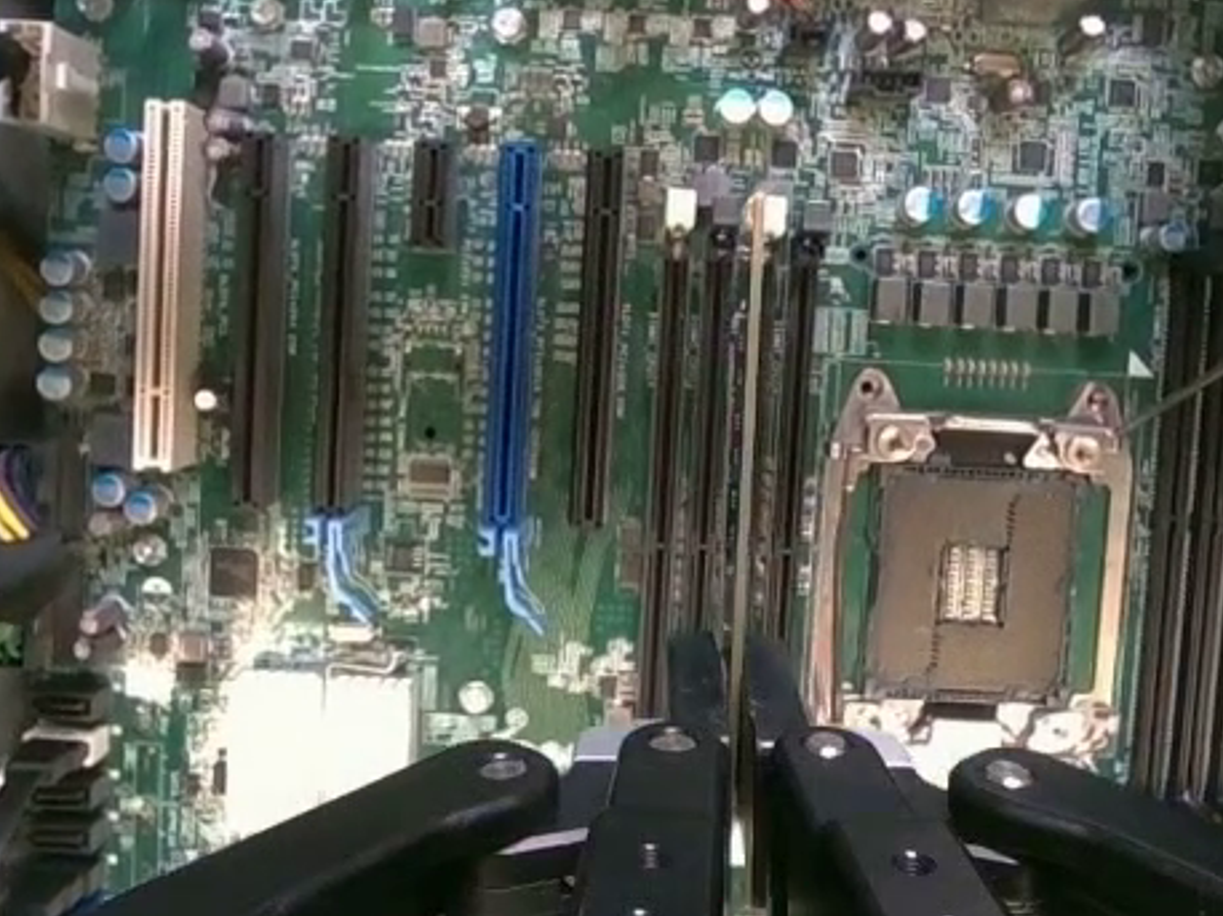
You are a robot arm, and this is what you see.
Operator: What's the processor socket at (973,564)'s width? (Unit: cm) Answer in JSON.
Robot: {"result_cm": 4.7}
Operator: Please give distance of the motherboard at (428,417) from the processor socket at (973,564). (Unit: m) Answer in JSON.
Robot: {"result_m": 0.138}
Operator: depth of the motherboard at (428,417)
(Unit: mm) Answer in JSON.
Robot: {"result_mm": 256}
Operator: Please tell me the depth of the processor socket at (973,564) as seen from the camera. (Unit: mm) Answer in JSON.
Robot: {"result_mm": 258}
